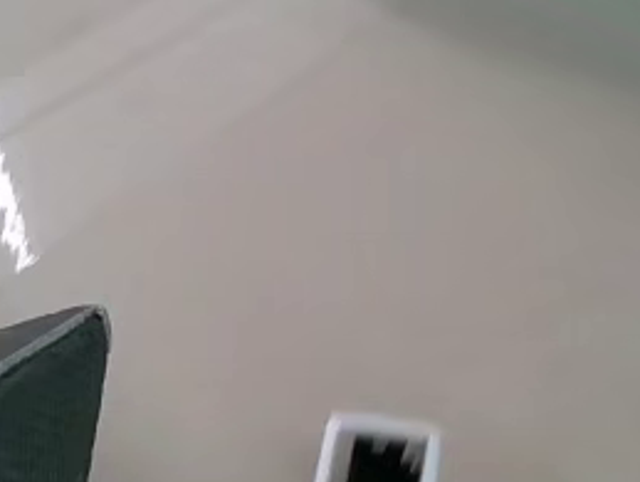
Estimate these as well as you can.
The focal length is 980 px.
So how far away from us is pixel x=122, y=211 in this picture (inches)? ~8.8 inches.
dist pixel x=290, y=18 to pixel x=139, y=196 (inches)? ~3.1 inches.
Is pixel x=290, y=18 nearer to the camera than pixel x=30, y=280, or the other way round? Pixel x=30, y=280.
Pixel x=28, y=418 or pixel x=139, y=196: which one is nearer the camera? Pixel x=28, y=418.
Now find how far pixel x=30, y=280 is from pixel x=122, y=211. Measure in inches. ~1.1 inches.
